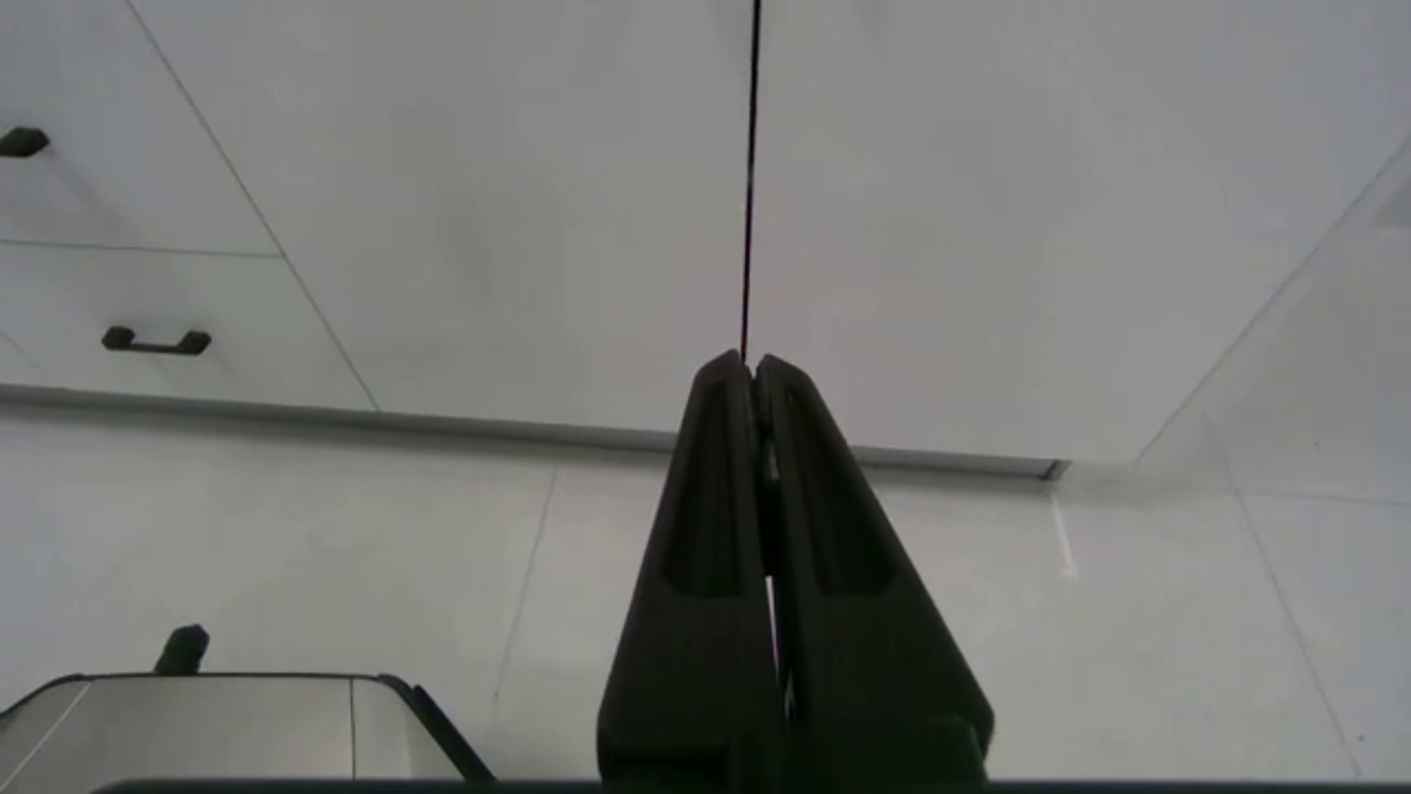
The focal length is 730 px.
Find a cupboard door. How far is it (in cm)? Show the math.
Location: (993, 199)
Edge pixels: (759, 231), (1326, 231)
Apparent size = 1326 − 759 = 567 px
Actual size ≈ 35.1 cm
Depth = focal length × actual size / apparent size = 730 × 35.1 / 567 = 45.2 cm
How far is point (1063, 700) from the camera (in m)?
0.644
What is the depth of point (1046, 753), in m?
0.618
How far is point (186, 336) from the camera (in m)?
0.668
